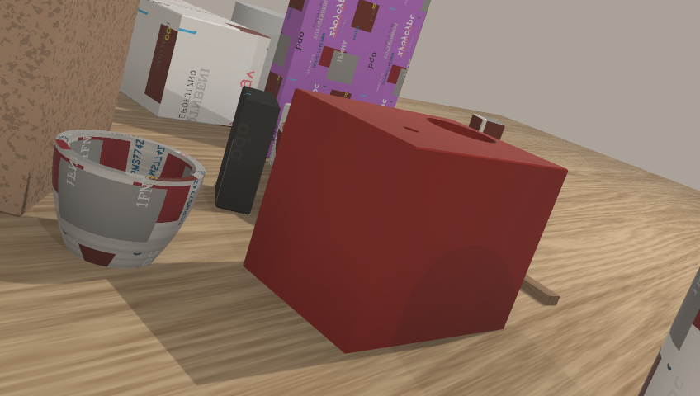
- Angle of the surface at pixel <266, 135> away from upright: 0 degrees
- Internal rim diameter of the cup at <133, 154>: 4.2 cm
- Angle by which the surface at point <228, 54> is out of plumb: 0 degrees
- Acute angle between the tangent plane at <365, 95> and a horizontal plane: 90 degrees
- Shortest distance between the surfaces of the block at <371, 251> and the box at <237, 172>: 4.8 cm
